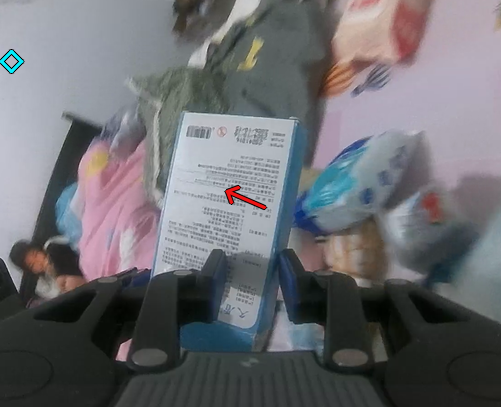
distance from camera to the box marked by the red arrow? The depth at the box marked by the red arrow is 5.7 inches.
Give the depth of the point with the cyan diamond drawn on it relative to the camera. The depth of the point with the cyan diamond drawn on it is 79.5 inches.
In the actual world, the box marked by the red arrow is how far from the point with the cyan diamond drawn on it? The segment joining the box marked by the red arrow and the point with the cyan diamond drawn on it has a length of 112.5 inches.
